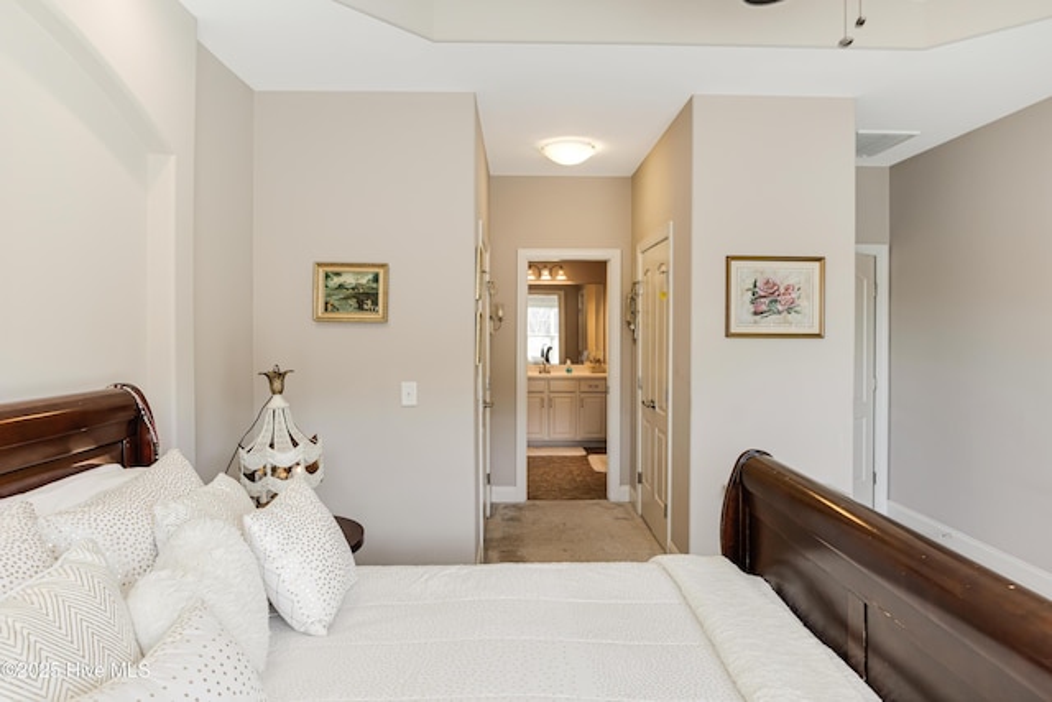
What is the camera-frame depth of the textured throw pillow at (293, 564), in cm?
137.5
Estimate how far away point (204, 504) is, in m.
1.437
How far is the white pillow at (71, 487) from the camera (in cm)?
140.6
